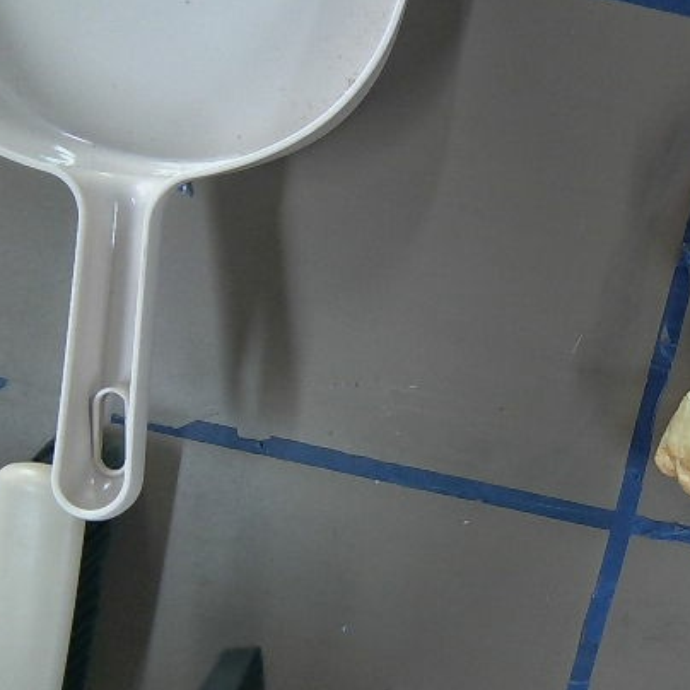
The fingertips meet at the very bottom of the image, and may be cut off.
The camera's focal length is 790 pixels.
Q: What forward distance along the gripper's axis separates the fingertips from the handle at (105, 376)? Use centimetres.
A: 13.5 centimetres.
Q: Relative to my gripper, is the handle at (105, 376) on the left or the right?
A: Left, no doubt.
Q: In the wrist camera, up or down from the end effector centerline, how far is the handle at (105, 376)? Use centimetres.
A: Approximately 4.4 centimetres up.
